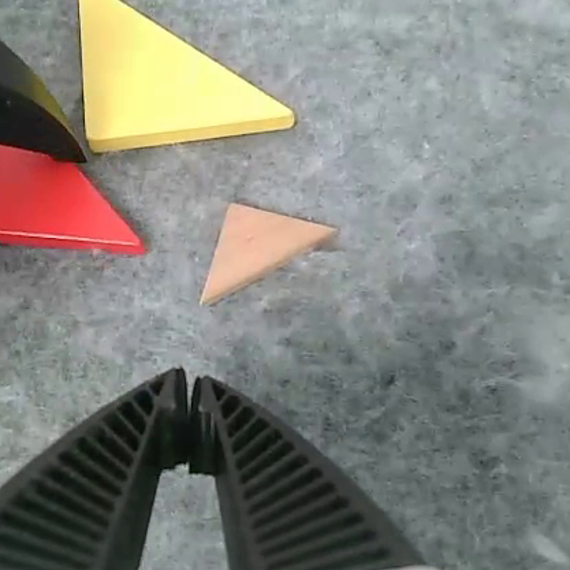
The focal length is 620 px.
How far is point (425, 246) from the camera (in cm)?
19.5
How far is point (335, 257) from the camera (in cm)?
19.6
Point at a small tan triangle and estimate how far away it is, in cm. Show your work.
Pixel: (254, 249)
Endpoints: (238, 204), (271, 271)
Span in pixels = sqrt((271 - 238)^2 + (271 - 204)^2) = 75 px
Real span: about 2.4 cm
Distance from the camera = focal length * real span / span in pixels = 620 * 2.4 / 75 = 19.8 cm
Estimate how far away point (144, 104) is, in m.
0.209
